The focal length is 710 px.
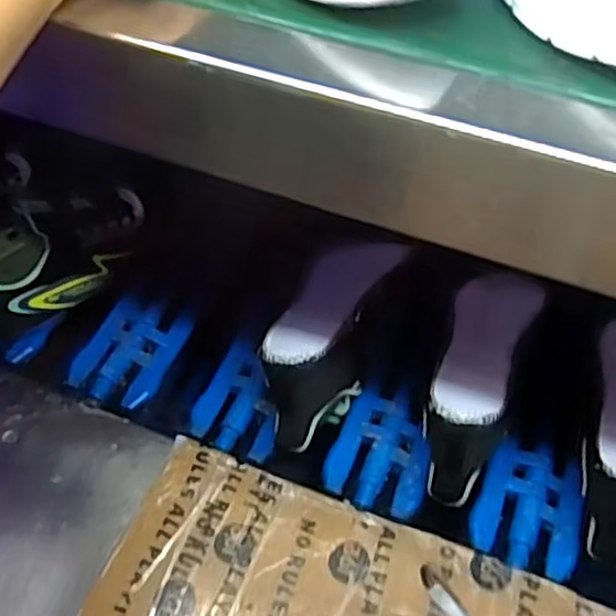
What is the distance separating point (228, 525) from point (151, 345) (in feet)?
0.759

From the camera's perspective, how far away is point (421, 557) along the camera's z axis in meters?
0.571

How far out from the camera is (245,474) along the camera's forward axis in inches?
24.12

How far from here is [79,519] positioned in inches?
23.02

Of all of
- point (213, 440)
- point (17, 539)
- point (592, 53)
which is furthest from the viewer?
point (213, 440)

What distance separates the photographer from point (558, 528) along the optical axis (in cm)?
63.0

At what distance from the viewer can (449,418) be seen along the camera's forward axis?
571mm

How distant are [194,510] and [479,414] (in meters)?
0.251

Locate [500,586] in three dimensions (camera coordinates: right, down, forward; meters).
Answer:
(0.153, 0.222, 0.557)

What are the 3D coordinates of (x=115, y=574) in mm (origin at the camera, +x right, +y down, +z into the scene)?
(-156, 215, 562)

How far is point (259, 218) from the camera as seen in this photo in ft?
2.509

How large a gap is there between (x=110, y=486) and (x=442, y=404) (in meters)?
0.288

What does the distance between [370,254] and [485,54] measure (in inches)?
15.74

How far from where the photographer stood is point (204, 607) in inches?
21.54

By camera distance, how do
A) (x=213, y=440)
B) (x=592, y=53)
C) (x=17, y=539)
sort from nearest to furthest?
(x=592, y=53), (x=17, y=539), (x=213, y=440)

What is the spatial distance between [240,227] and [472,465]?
348 mm

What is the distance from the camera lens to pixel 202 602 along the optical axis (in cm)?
55.0

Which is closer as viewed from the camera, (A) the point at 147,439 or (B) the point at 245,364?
(A) the point at 147,439

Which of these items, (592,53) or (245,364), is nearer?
(592,53)

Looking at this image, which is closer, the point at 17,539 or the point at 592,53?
the point at 592,53

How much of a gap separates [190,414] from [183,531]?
13.5 centimetres

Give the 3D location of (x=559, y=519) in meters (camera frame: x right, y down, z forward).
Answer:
(0.226, 0.192, 0.635)

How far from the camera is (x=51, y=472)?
606 mm
